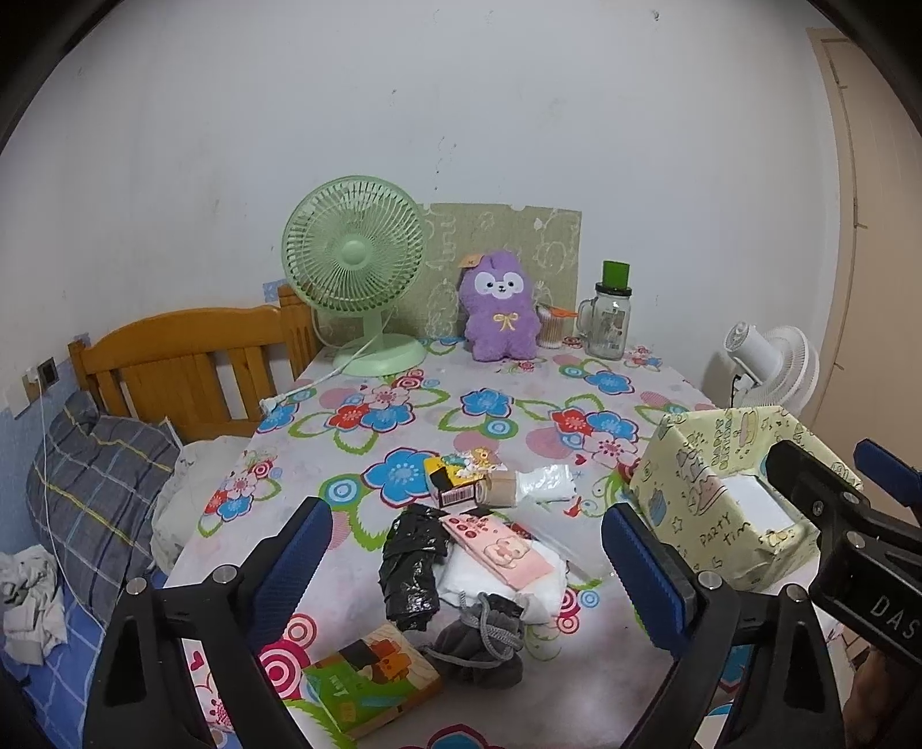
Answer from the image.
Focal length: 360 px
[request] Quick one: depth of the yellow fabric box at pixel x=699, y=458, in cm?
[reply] 22.0 centimetres
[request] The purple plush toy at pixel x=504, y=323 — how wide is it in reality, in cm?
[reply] 12.0 centimetres
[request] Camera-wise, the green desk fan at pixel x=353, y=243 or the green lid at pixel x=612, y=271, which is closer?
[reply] the green desk fan
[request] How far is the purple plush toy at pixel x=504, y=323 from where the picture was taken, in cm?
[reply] 61.2 centimetres
